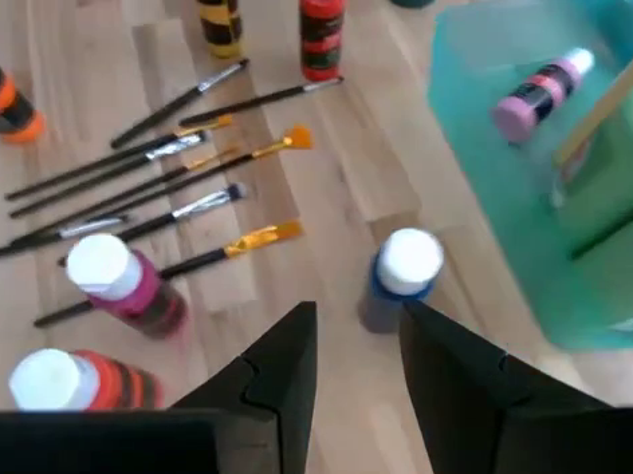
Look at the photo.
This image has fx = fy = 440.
Input: Stitching this image onto the right end of a panorama, would the pink bottle at (110, 269) sit nearer the stitch line than the far edge?
[A] no [B] yes
Output: [B] yes
Input: To get the pink bottle at (110, 269) out of the picture by the longest sideways route, do I slide it right or left?
[A] left [B] right
Output: [B] right
